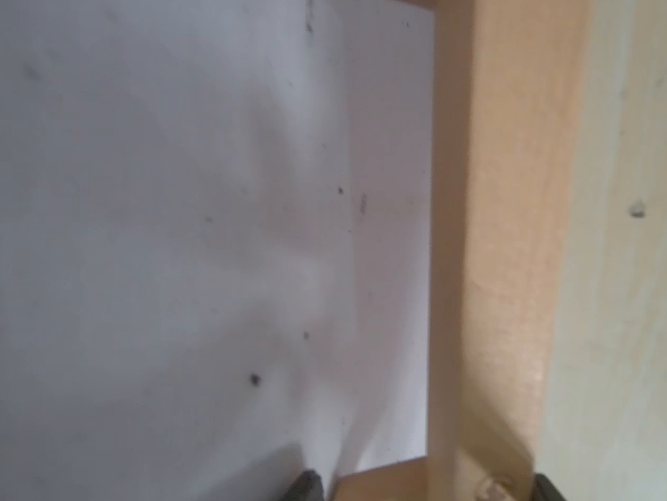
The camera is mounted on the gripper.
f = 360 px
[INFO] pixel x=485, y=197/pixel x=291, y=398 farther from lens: pixel x=291, y=398
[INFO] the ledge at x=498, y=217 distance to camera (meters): 0.064
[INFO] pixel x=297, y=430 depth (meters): 0.106
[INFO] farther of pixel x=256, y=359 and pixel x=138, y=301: pixel x=256, y=359
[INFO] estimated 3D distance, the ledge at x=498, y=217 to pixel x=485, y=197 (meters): 0.005
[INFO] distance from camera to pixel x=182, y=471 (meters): 0.070
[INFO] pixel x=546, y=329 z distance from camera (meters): 0.070
